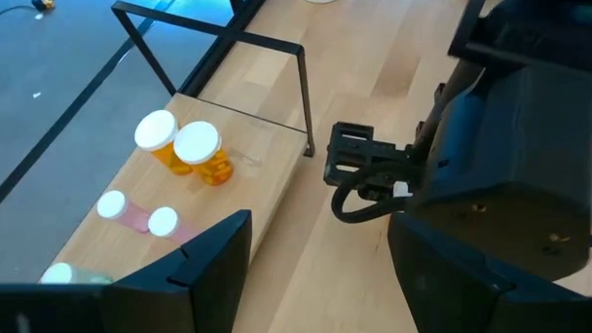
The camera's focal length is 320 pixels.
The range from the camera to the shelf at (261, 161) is 0.367 metres.
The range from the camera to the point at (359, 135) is 0.269 metres.
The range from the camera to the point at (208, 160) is 0.324 metres.
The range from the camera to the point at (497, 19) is 0.126 metres.
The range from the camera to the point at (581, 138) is 0.104 metres.
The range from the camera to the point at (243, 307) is 0.338 metres.
